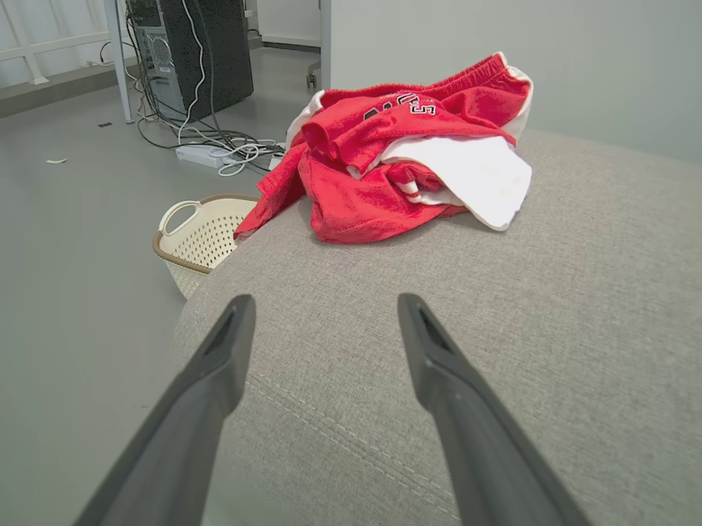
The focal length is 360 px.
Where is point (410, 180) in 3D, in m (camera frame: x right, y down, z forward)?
(0.042, -0.059, 0.263)

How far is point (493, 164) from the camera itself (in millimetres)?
286

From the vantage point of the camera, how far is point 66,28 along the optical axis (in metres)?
1.511

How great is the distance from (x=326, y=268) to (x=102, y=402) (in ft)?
1.580

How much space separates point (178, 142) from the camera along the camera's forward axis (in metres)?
1.232

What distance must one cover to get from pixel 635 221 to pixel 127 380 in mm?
660

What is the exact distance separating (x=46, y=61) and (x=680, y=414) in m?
2.262

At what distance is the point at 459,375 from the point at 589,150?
422 millimetres

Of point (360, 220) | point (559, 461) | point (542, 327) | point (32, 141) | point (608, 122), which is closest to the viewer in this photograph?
point (559, 461)

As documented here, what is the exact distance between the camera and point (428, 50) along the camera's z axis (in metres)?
0.735

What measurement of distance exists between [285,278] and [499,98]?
0.788 ft

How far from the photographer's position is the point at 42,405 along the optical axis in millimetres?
494

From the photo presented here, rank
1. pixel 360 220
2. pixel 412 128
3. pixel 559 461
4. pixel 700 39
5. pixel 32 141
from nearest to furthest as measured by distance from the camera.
1. pixel 559 461
2. pixel 360 220
3. pixel 412 128
4. pixel 700 39
5. pixel 32 141

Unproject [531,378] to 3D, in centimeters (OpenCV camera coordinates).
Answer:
(9.3, 6.0, 18.5)

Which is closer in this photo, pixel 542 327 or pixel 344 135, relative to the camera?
pixel 542 327

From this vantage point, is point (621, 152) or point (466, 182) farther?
point (621, 152)

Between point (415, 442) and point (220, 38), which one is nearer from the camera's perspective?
point (415, 442)

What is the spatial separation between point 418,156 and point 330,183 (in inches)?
2.70

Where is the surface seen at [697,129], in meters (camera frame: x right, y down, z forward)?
(0.584, -0.226, 0.607)

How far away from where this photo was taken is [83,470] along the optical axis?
0.433m

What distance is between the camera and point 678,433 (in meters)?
0.162

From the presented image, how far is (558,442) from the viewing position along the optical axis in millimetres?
163

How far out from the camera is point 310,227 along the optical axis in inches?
11.53
